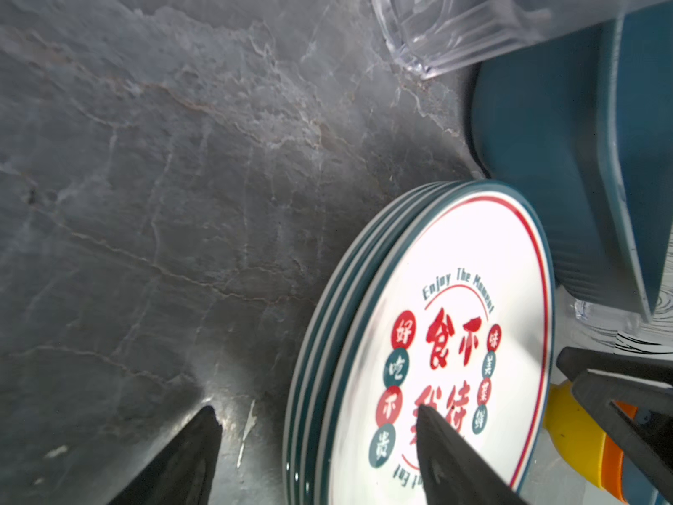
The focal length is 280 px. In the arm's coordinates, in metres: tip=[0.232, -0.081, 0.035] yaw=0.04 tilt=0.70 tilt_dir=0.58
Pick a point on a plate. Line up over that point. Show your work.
Plate: pixel (449, 344)
Going straight down, the gripper lands at: (316, 419)
Error right in the picture ≈ 0.096 m
Error up in the picture ≈ -0.003 m
Picture right, in the arm's axes = (cos(yaw), sin(yaw)) = (cos(0.04), sin(0.04)) = (0.999, 0.040)
Picture up, in the arm's axes = (-sin(yaw), cos(yaw)) = (-0.040, 0.999)
Move = error right × picture right + error up × picture up = 0.096 × (0.999, 0.040) + (-0.003) × (-0.040, 0.999) = (0.096, 0.001) m
Target = tip + move = (0.232, -0.081) + (0.096, 0.001) = (0.328, -0.080) m
Length of the move = √(0.096² + 0.001²) = 0.096 m
Lined up before moving (within 0.02 m)? 0.096 ≥ 0.02, so no
